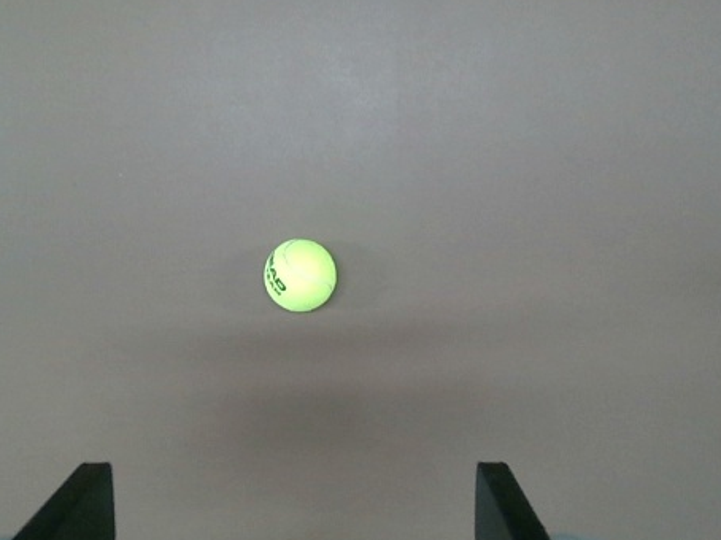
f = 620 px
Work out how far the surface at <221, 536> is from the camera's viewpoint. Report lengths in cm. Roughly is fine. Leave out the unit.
64
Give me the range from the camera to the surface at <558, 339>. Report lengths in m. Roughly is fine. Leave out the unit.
0.62
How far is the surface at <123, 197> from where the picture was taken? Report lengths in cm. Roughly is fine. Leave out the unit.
59
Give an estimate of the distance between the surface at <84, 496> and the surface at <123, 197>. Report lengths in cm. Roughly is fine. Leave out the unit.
51
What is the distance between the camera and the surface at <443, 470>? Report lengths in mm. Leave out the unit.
632
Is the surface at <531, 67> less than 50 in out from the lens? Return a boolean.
True
